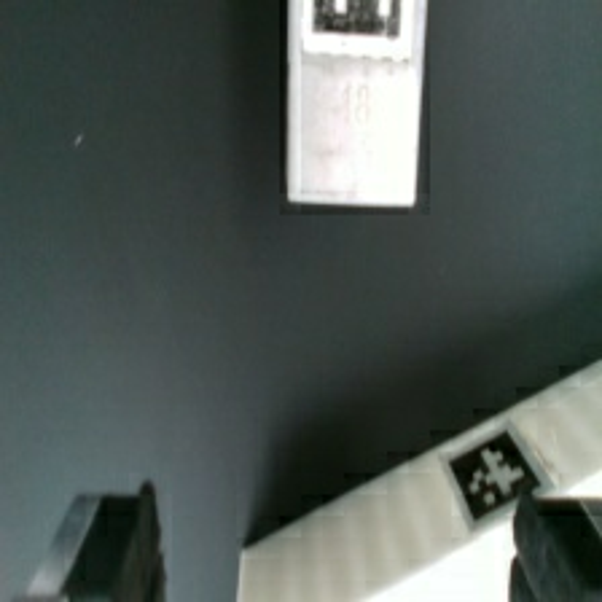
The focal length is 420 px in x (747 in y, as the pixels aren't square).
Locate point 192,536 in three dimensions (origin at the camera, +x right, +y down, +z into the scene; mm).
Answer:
(-38, 46, 144)

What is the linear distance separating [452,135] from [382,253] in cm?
2.9

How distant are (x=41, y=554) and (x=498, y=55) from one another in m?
0.172

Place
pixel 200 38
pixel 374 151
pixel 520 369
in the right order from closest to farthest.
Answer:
1. pixel 374 151
2. pixel 200 38
3. pixel 520 369

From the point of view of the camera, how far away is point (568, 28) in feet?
0.418

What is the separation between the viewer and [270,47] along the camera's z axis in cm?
12.3

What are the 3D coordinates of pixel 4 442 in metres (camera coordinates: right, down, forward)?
(-0.096, 0.026, 0.135)

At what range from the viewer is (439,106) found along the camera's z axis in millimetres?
128

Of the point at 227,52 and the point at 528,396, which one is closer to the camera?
the point at 227,52

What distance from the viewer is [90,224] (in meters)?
0.127

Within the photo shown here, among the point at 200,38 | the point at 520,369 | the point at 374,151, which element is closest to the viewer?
the point at 374,151

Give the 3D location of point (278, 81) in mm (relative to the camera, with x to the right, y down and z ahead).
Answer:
(-8, -35, 124)

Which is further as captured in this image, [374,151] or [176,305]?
[176,305]

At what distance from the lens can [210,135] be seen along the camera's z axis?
0.412 feet

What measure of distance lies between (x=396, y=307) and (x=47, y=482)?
0.386ft

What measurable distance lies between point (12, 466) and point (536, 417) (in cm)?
17.0

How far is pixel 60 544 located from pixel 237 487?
7.7 centimetres

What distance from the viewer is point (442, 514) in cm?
12.7

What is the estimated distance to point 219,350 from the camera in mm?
135

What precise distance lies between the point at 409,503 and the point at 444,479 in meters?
0.012

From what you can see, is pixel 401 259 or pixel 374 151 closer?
pixel 374 151

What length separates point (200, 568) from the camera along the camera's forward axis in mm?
146

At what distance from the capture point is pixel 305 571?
0.131 metres
